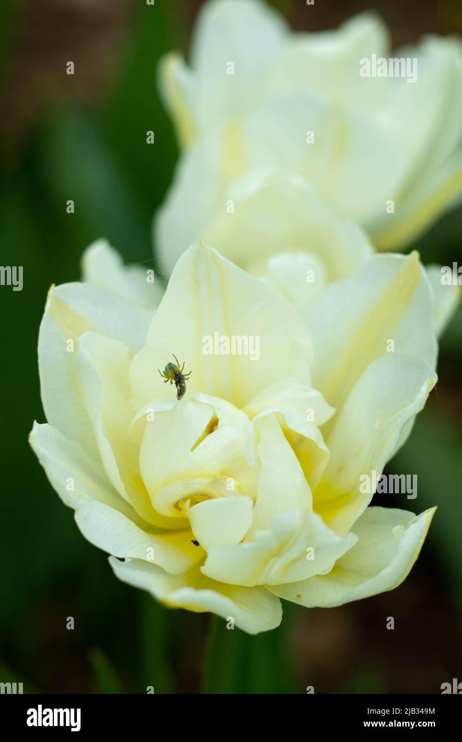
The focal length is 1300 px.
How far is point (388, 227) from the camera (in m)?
0.380
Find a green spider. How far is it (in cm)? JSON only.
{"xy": [176, 376], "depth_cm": 27.7}
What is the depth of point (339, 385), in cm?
29.8
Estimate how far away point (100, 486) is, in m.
0.278
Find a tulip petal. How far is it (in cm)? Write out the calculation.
Location: (369, 434)
Endpoints: (325, 520), (409, 358)
Apparent span = sqrt((409 - 325)^2 + (520 - 358)^2) = 182 px
Real span ≈ 3.9 cm
Depth = focal length * real span / apparent span = 1300 * 3.9 / 182 = 27.9 cm
